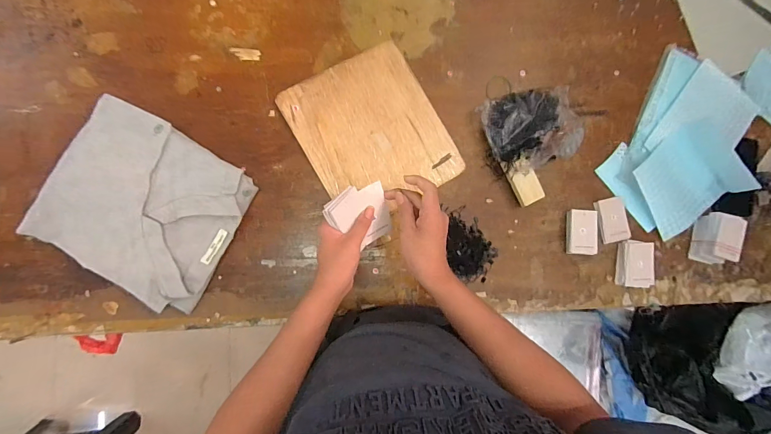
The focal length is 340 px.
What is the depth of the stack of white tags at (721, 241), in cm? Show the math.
Edges: (722, 212), (711, 264)
Real span ≈ 10.1 cm
Span in pixels = √((722 − 711)² + (264 − 212)²) = 53 px
Distance = focal length × real span / span in pixels = 340 × 10.1 / 53 = 64.8 cm
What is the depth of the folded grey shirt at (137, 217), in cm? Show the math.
Edges: (59, 159), (224, 254)
Real span ≈ 31.7 cm
Span in pixels = √((224 − 59)² + (254 − 159)²) = 190 px
Distance = focal length × real span / span in pixels = 340 × 31.7 / 190 = 56.7 cm
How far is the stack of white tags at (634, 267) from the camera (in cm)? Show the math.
Edges: (634, 240), (634, 287)
Real span ≈ 9.1 cm
Span in pixels = 287 − 240 = 47 px
Distance = focal length × real span / span in pixels = 340 × 9.1 / 47 = 65.8 cm
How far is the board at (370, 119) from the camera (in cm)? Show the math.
Edges: (361, 53), (438, 186)
Real span ≈ 28.5 cm
Span in pixels = √((438 − 361)² + (186 − 53)²) = 154 px
Distance = focal length × real span / span in pixels = 340 × 28.5 / 154 = 62.9 cm
